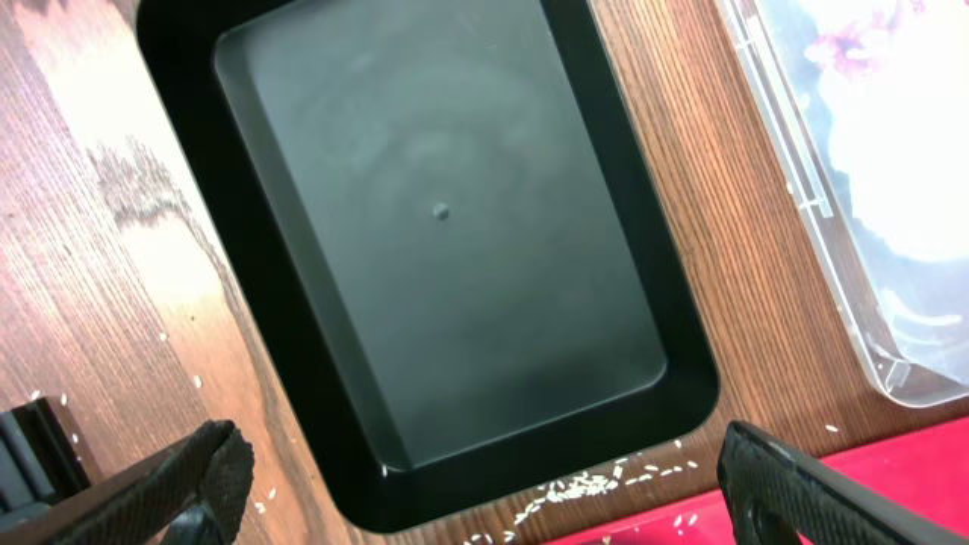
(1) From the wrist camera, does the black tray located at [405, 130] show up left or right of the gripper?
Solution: left
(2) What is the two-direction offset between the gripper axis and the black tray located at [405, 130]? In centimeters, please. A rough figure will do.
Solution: 4 to the left, then 3 up
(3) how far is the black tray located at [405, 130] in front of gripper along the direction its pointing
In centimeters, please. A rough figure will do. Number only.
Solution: 19
